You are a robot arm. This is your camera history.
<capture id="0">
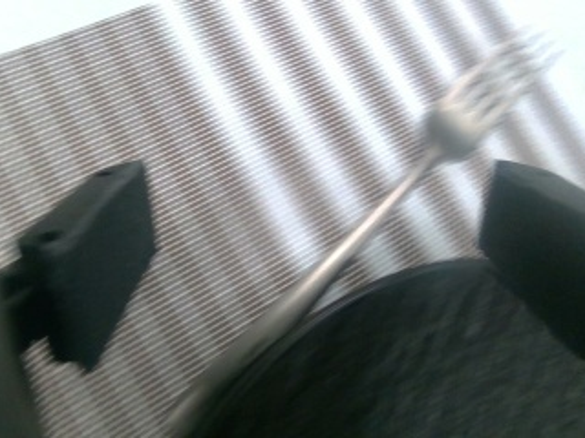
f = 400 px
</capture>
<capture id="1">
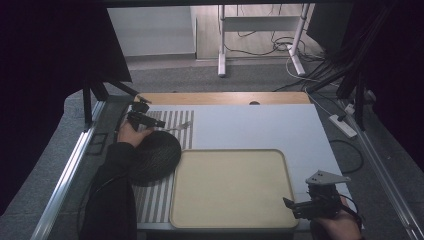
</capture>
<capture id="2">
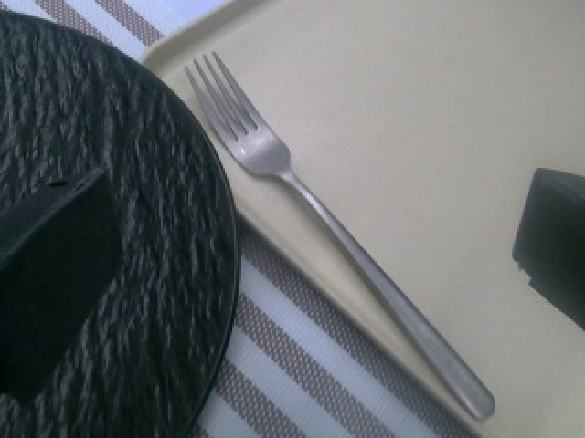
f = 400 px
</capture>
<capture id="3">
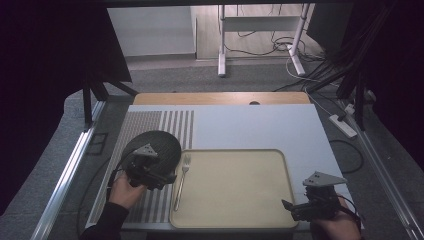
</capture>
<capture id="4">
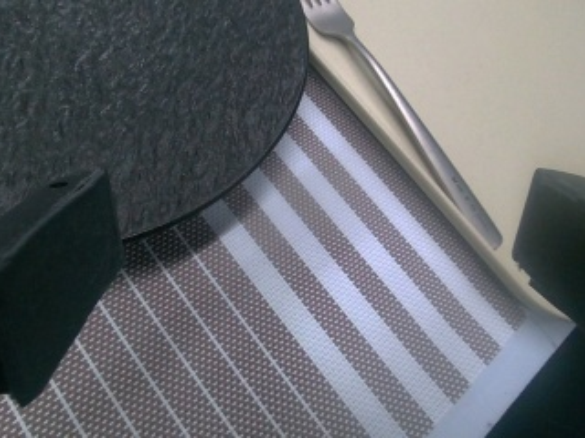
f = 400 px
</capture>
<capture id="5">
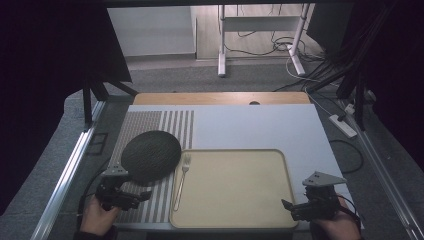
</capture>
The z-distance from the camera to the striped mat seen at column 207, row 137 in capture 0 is 13.2 centimeters.
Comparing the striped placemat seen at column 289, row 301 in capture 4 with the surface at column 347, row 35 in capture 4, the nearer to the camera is the striped placemat seen at column 289, row 301 in capture 4.
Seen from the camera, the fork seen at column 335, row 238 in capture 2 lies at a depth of 17.5 centimeters.
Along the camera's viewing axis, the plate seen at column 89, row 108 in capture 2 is 16.4 centimeters out.
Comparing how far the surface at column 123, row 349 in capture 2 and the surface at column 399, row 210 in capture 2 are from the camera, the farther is the surface at column 399, row 210 in capture 2.
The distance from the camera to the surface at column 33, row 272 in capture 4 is 6.0 centimeters.
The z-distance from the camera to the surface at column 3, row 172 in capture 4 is 14.9 centimeters.
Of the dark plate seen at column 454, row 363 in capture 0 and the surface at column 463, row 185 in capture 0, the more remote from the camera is the surface at column 463, row 185 in capture 0.
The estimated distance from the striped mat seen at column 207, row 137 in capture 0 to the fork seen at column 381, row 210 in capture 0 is 6.5 centimeters.
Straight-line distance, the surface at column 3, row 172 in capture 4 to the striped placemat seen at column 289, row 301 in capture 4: 12.1 centimeters.
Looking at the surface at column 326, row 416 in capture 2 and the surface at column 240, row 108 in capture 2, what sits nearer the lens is the surface at column 326, row 416 in capture 2.
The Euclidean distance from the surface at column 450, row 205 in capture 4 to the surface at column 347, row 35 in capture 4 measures 10.5 centimeters.
